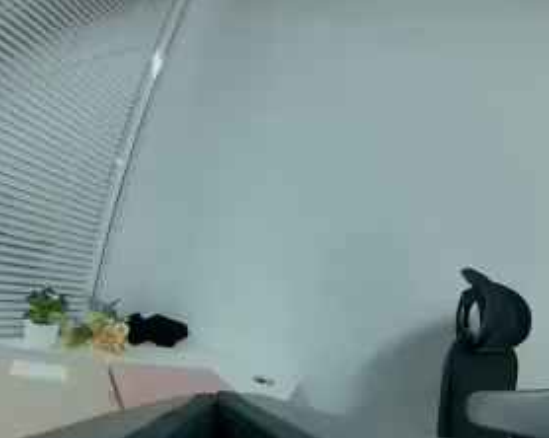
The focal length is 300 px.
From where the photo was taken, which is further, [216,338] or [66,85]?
[216,338]

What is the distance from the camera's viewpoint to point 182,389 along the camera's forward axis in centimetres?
45.0

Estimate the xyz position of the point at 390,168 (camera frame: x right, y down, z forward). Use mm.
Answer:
(377, -165, 967)

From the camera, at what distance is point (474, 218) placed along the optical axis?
866 millimetres

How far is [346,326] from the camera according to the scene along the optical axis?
2.865 feet

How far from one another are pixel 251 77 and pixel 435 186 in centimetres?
81.1

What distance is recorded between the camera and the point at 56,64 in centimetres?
58.7

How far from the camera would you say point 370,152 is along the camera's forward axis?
3.263 feet

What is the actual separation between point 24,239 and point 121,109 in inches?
19.92

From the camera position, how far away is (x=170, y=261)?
1.069 metres

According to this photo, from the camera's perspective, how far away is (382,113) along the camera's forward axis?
1.021 meters

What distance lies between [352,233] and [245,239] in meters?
0.353

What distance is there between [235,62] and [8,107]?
0.963m

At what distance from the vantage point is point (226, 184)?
3.591 feet

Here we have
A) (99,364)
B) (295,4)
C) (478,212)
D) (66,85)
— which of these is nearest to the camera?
(99,364)

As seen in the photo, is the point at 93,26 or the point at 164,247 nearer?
the point at 93,26

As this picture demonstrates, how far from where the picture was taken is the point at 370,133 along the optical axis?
1.013 meters

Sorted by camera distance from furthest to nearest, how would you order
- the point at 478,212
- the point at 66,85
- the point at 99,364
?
the point at 478,212 > the point at 66,85 > the point at 99,364

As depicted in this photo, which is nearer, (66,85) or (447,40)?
(66,85)

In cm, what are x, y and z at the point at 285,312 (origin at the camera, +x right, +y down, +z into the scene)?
(4.0, 29.8, 92.8)

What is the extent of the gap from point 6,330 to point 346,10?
1.656 meters

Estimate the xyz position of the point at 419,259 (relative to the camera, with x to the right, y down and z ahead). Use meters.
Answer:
(0.439, 0.115, 0.876)

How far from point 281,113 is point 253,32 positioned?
492 mm
